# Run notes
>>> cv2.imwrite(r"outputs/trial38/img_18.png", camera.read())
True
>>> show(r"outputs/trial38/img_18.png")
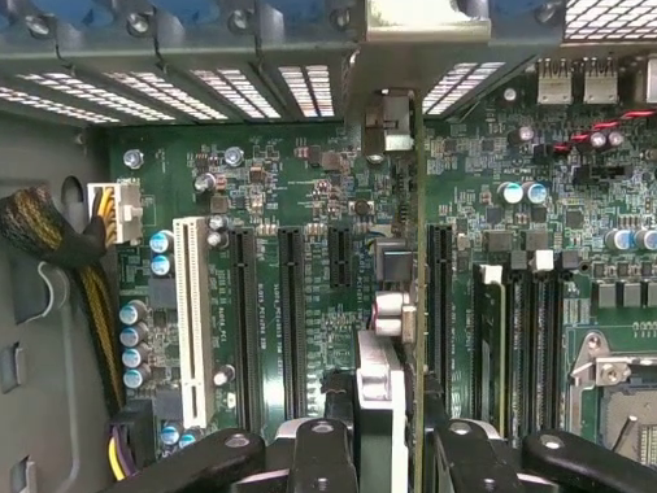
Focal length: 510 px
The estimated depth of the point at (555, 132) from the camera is 207 mm.
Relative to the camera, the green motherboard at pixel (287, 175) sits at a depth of 213 mm.
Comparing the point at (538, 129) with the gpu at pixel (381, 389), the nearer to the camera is the gpu at pixel (381, 389).
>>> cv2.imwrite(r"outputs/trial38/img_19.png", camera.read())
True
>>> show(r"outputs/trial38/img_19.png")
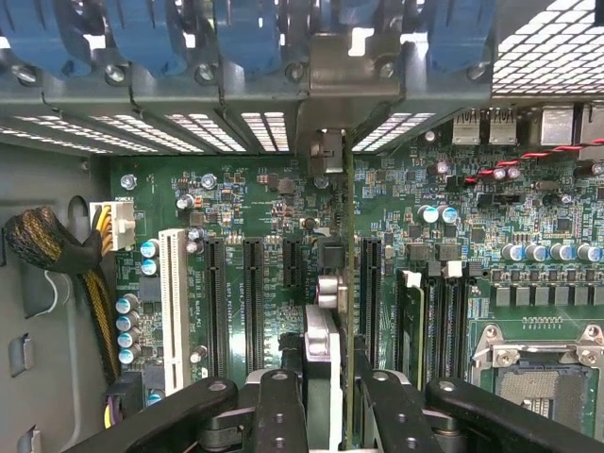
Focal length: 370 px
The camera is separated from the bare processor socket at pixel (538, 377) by 202 mm.
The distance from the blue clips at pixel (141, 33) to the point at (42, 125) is 58 mm.
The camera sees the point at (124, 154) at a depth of 186 mm.
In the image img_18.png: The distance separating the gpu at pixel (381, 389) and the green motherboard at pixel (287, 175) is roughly 112 mm.
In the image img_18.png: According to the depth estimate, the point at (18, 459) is 168 mm from the camera.
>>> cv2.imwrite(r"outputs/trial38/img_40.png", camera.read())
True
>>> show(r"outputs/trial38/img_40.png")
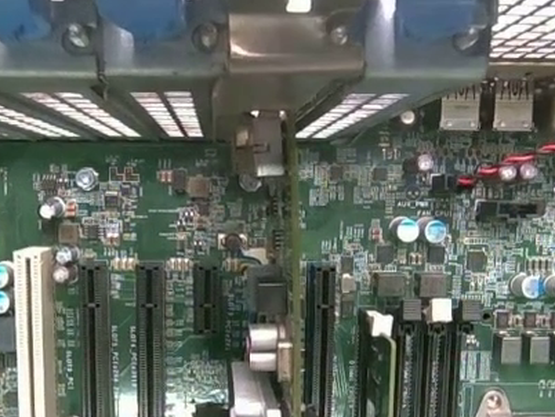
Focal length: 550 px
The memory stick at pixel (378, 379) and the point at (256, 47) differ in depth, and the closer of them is the point at (256, 47).
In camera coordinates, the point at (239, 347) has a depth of 198 mm.
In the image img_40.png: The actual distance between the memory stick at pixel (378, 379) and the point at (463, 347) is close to 43 mm.
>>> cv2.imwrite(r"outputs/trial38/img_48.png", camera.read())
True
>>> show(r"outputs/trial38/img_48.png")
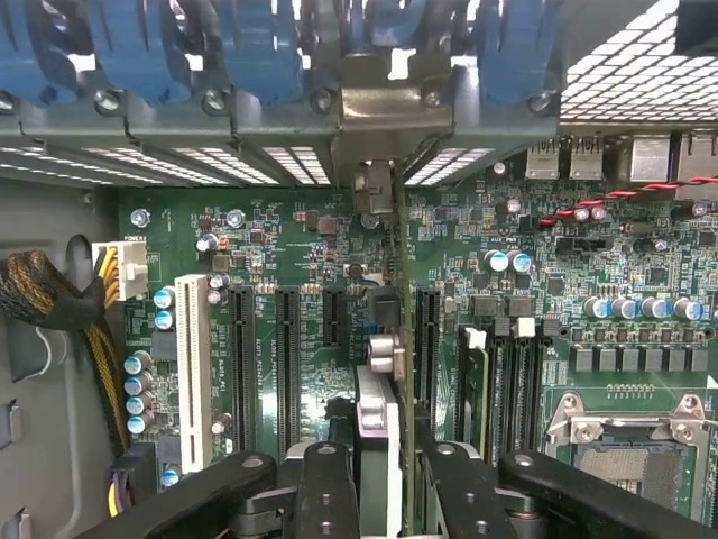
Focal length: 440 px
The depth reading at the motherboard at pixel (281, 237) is 194 mm.
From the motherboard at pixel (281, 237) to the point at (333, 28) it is 123 mm.
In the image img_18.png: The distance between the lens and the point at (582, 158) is 207 mm.
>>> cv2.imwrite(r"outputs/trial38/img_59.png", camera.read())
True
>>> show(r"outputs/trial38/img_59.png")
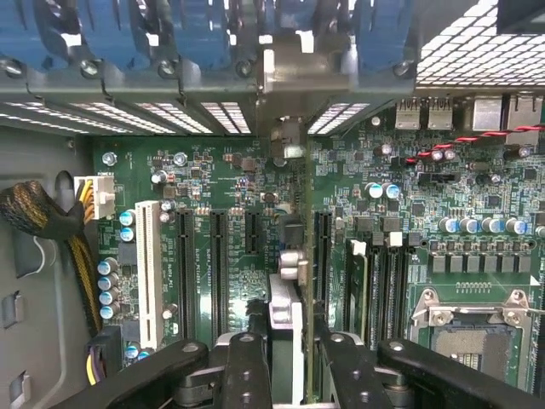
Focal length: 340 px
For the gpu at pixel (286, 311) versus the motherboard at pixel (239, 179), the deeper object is the motherboard.
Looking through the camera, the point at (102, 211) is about 183 mm away.
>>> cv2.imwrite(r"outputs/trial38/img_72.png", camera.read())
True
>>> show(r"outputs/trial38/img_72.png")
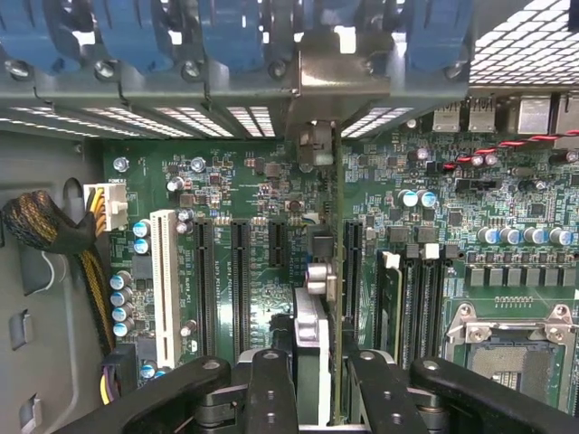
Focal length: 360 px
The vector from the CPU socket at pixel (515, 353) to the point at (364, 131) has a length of 162 mm.
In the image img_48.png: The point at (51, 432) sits 162 mm from the camera.
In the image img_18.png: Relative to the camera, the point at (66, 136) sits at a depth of 195 mm.
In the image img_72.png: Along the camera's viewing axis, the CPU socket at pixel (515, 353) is 206 mm out.
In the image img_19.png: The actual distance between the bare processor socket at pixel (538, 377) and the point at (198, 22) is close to 232 mm.
